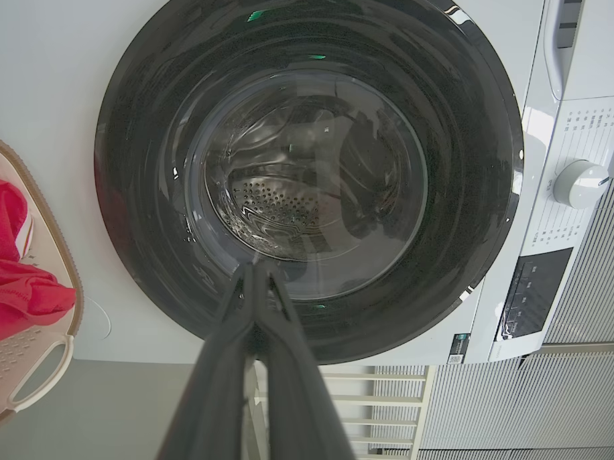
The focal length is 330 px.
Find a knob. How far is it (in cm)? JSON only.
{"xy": [582, 179], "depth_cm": 33.9}
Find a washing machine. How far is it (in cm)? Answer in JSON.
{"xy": [314, 124], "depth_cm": 36.9}
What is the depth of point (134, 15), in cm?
31.2
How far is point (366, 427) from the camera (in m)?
1.52
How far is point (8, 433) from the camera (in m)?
0.45
